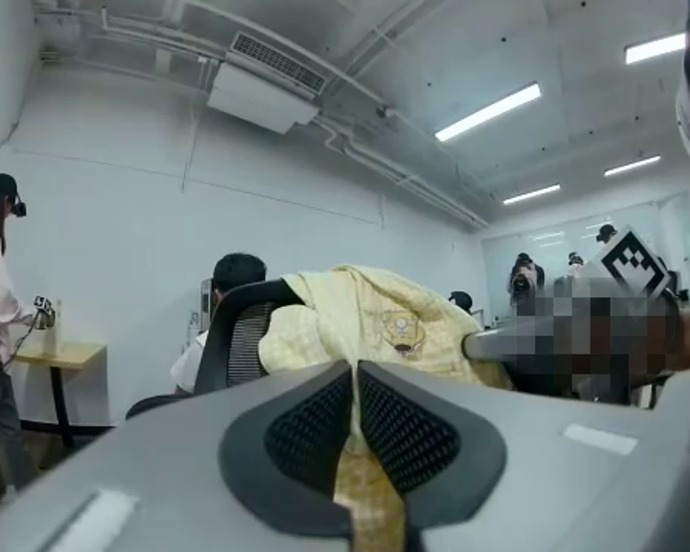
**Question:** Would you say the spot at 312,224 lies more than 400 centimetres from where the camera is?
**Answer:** No.

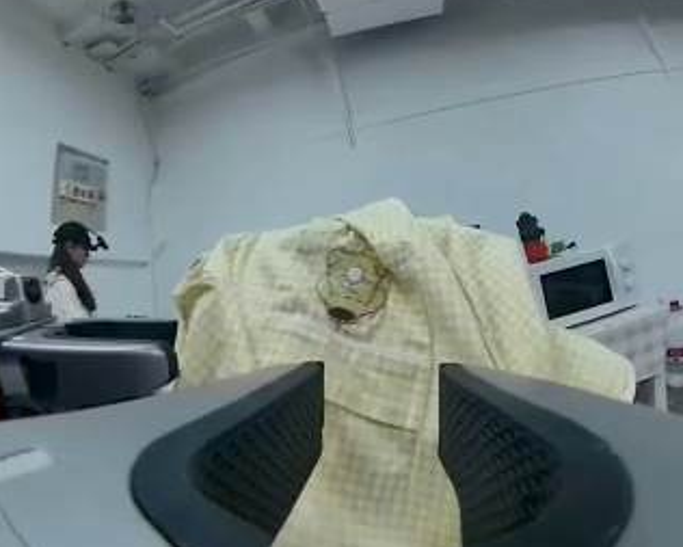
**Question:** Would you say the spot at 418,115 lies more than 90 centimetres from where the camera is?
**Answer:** Yes.

